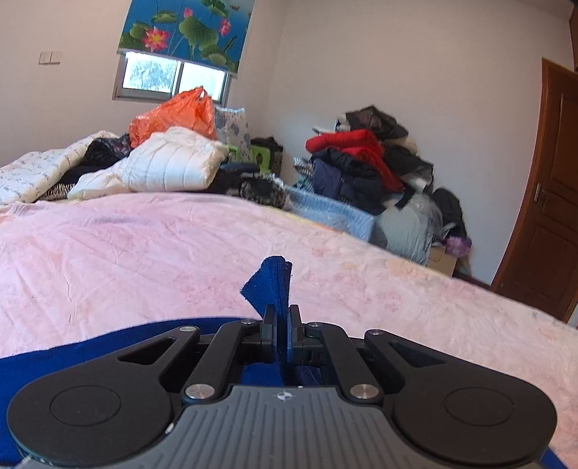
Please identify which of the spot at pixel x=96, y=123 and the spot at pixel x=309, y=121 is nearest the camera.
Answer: The spot at pixel x=96, y=123
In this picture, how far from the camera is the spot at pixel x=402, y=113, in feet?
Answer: About 6.8 feet
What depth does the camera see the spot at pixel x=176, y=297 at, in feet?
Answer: About 1.1 feet
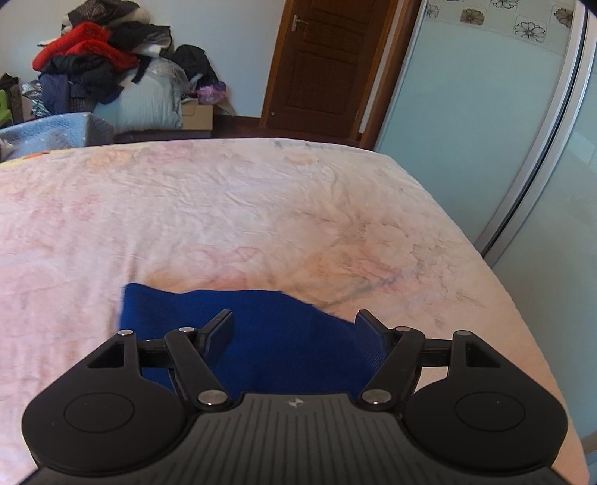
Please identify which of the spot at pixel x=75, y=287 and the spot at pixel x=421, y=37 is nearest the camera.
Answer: The spot at pixel x=75, y=287
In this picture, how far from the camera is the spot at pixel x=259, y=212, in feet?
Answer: About 1.3 feet
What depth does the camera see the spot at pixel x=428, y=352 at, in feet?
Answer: About 0.3 feet
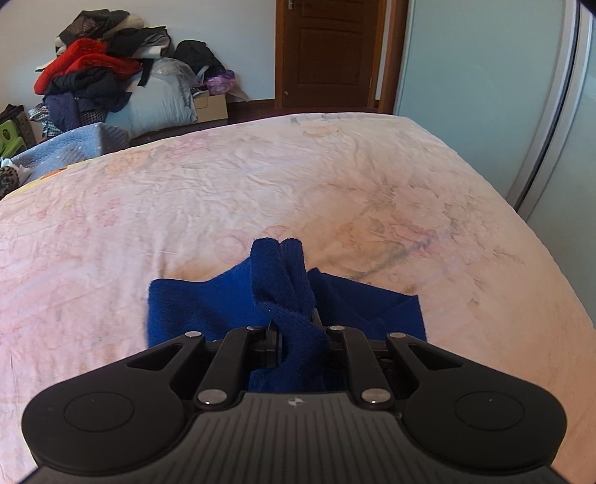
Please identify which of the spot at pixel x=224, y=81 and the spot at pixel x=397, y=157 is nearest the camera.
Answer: The spot at pixel x=397, y=157
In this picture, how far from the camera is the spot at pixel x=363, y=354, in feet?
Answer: About 0.3 feet
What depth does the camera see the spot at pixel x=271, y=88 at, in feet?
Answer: About 6.6 feet
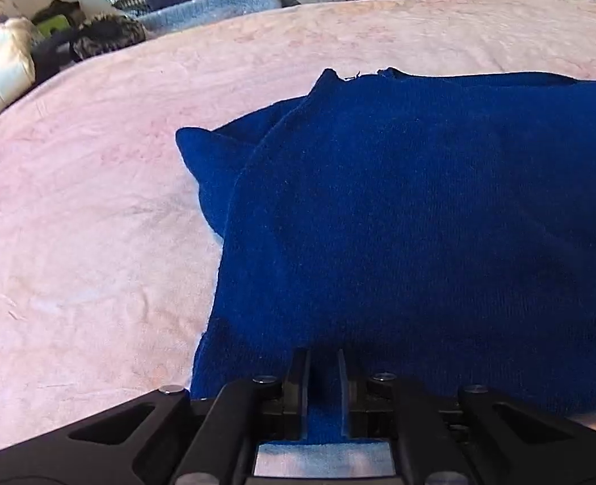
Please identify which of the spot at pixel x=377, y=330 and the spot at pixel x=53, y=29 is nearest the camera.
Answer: The spot at pixel x=377, y=330
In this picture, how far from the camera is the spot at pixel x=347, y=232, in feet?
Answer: About 0.6 feet
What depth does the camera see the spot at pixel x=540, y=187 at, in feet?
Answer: About 0.6 feet
